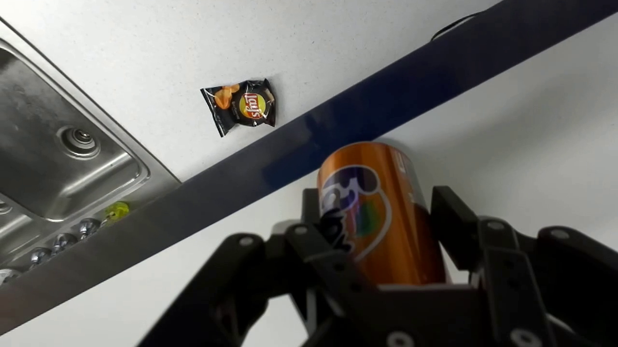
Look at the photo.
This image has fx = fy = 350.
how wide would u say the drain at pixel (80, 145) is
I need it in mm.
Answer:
93
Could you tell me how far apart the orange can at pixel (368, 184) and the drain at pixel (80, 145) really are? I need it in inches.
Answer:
40.2
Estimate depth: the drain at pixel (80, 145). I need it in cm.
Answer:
94.8
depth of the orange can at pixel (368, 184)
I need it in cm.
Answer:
15.7
